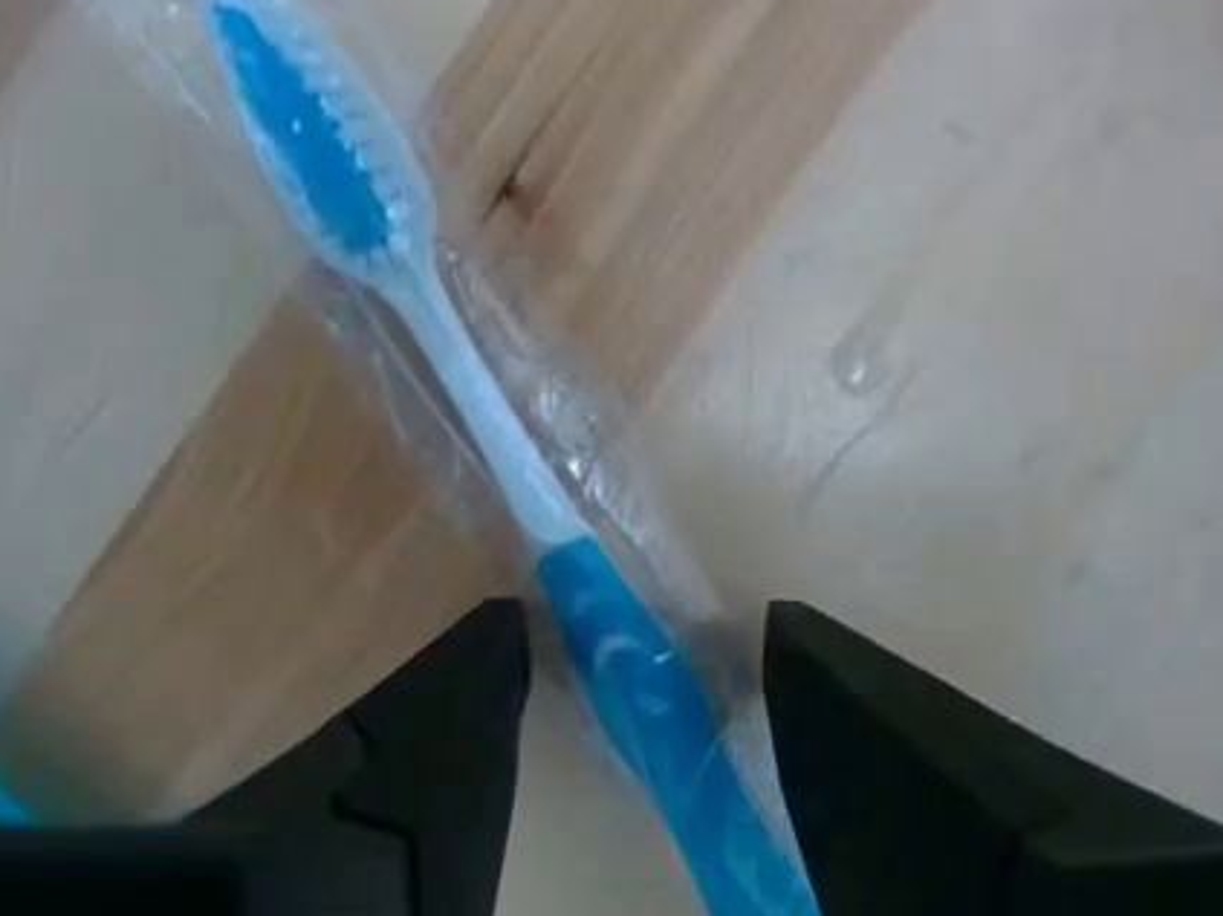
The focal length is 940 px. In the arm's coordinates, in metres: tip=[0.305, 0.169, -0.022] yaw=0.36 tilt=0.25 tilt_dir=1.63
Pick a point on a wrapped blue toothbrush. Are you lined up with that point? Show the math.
Wrapped blue toothbrush: at (466, 388)
Where the gripper would land: (643, 635)
Gap right in the picture ≈ -0.020 m
Gap up in the picture ≈ 0.029 m
Picture right, in the arm's axes = (cos(yaw), sin(yaw)) = (cos(0.36), sin(0.36)) = (0.936, 0.352)
Picture up, in the arm's axes = (-sin(yaw), cos(yaw)) = (-0.352, 0.936)
Move = gap right × picture right + gap up × picture up = -0.020 × (0.936, 0.352) + 0.029 × (-0.352, 0.936) = (-0.029, 0.020) m
Goal = tip + move = (0.305, 0.169) + (-0.029, 0.020) = (0.276, 0.189) m
Length of the move = √((-0.029)² + 0.020²) = 0.035 m
Lined up (within 0.02 m)? 0.035 ≥ 0.02, so no
